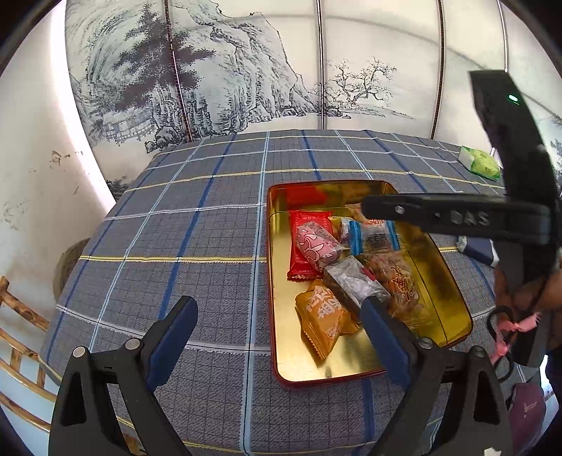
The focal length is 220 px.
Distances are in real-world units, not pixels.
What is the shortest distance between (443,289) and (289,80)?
73.8 cm

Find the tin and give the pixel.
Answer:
(278, 365)

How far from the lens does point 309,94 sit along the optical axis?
0.632m

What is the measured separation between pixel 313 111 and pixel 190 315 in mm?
783

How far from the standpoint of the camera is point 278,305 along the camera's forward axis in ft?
0.698

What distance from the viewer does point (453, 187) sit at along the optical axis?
0.360 m

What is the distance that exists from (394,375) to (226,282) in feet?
0.663

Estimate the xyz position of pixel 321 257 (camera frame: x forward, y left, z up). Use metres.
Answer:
(0.204, -0.040, -0.018)

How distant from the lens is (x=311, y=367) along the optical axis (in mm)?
165

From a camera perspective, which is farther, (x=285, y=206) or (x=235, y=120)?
(x=235, y=120)

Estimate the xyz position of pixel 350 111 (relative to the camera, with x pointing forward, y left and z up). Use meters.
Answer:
(0.666, -0.259, 0.471)

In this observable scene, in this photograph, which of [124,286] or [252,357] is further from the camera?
[124,286]

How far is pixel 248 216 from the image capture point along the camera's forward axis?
31.6 cm

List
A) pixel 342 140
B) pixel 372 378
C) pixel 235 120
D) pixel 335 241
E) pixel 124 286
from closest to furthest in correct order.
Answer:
pixel 372 378 → pixel 335 241 → pixel 124 286 → pixel 342 140 → pixel 235 120

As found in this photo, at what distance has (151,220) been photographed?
13.02 inches

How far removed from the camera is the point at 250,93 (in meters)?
0.614

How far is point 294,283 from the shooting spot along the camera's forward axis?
0.752 ft

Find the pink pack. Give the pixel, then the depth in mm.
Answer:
(318, 246), 209 mm

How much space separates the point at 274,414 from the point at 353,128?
2.813ft
